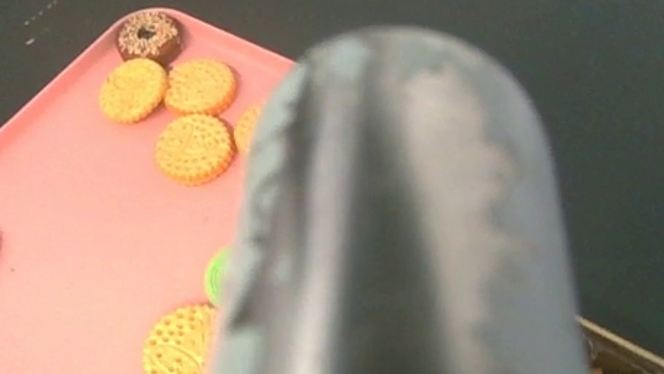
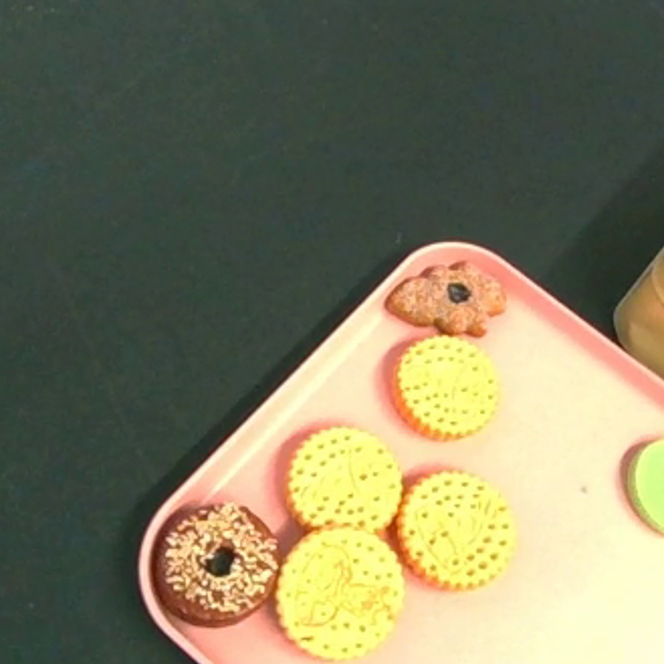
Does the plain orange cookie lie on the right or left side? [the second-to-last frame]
left

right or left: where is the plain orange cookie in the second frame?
right

